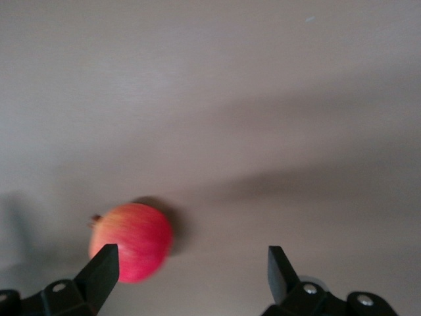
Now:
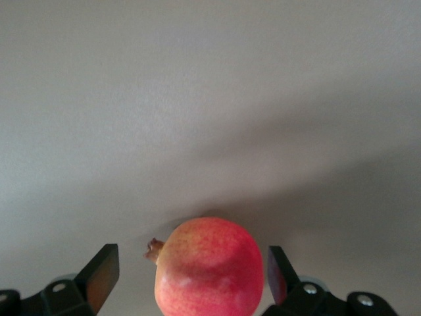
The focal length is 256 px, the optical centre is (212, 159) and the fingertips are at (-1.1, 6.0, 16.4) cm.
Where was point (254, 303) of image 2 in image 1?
[156, 264]
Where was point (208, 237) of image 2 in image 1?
[129, 218]
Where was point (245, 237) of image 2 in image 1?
[156, 219]
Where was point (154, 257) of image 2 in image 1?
[92, 227]
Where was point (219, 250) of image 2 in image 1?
[134, 228]
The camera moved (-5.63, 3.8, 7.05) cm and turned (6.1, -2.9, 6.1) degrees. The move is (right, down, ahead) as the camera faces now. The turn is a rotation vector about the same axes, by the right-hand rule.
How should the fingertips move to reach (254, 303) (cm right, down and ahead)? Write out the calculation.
In image 1: (156, 264)
Lens distortion: small
With the camera's turn undone = (156, 264) rotated by (-6.1, 2.9, -6.1) degrees = (180, 301)
Disparity in x = 180 - 254 = -74 px
Pixels from centre = 180 - 212 = -32 px
Depth = (focal length · move right - pixels from centre · move ahead) / disparity = (256 · (-5.63) - (-32) · 7.05) / (-74) = (-1441.28 - (-225.6)) / (-74) = -1215.68 / (-74) = 16.4 cm
Right of the camera ≈ 2.7 cm
Down from the camera ≈ 9.4 cm
Offset = (right, down, depth) - fingertips = (2.7, 9.4, 16.4) - (-1.1, 6.0, 16.4) = (3.8, 3.4, 0.0) cm
Would the fingertips close on that exact spot? no
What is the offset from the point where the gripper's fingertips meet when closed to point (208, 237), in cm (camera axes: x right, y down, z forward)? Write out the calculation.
In image 1: (129, 218)
Lens distortion: small
With the camera's turn undone = (129, 218) rotated by (-6.1, 2.9, -6.1) degrees = (149, 254)
Disparity in x = 149 - 208 = -59 px
Pixels from centre = 149 - 212 = -63 px
Depth = (focal length · move right - pixels from centre · move ahead) / disparity = (256 · (-5.63) - (-63) · 7.05) / (-59) = (-1441.28 - (-444.15)) / (-59) = -997.13 / (-59) = 16.9 cm
Right of the camera = (x - centre x) · depth / focal length = (208 - 212) · 16.9 / 256 = -0.3 cm
Down from the camera = (y - centre y) · depth / focal length = (237 - 159) · 16.9 / 256 = 5.1 cm
Offset = (right, down, depth) - fingertips = (-0.3, 5.1, 16.9) - (-1.1, 6.0, 16.4) = (0.8, -0.9, 0.5) cm
Would the fingertips close on that exact spot? maybe
